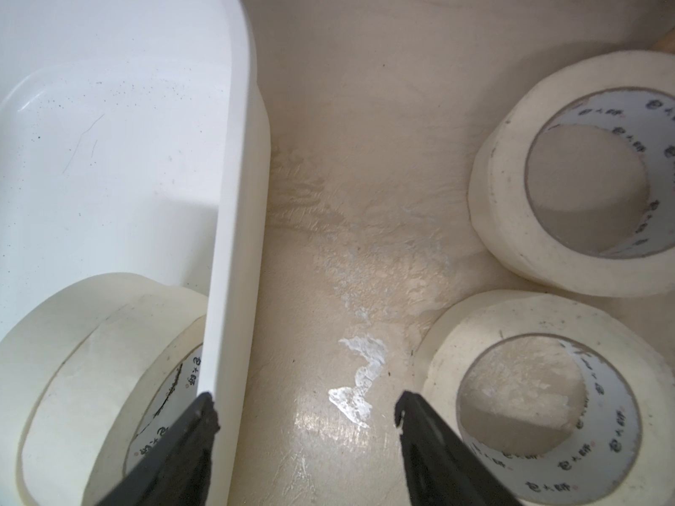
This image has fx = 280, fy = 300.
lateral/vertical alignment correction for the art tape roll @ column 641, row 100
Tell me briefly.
That's 16.9 cm right and 8.7 cm up.
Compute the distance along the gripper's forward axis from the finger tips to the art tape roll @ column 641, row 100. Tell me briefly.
I'd say 10.1 cm.
